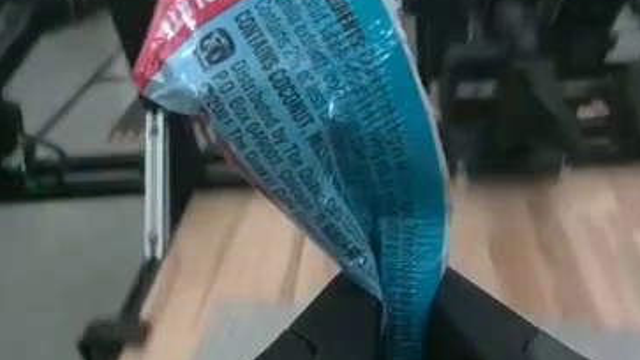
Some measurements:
- Under 60 mm from the camera, the bar at (x=394, y=281)?
- No.
- Looking at this photo, what's the depth of pixel (x=263, y=244) (millimetres)?
- 577 mm.
- what is distance of pixel (x=616, y=145) to the camera
Give it in millimetres.
- 599 mm.
- Find the depth of pixel (x=376, y=330). Give it in millimetres.
- 82 mm.
